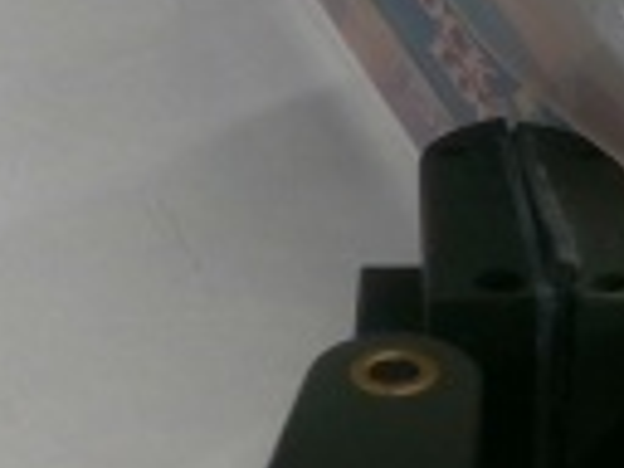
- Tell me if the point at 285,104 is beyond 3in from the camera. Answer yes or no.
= yes
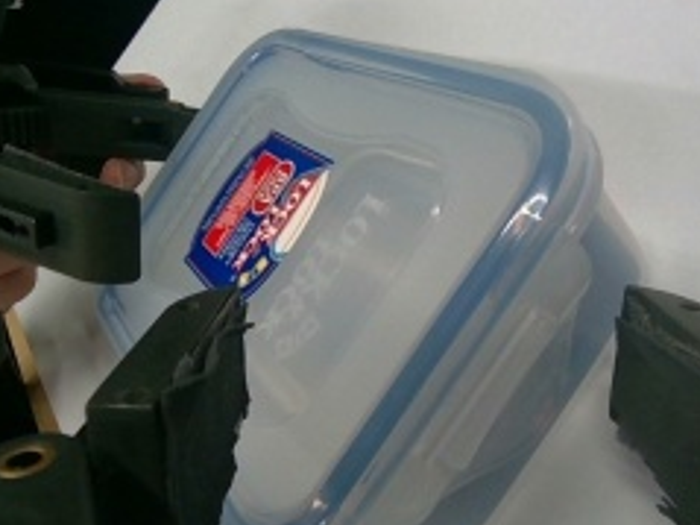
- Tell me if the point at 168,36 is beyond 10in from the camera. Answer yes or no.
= yes
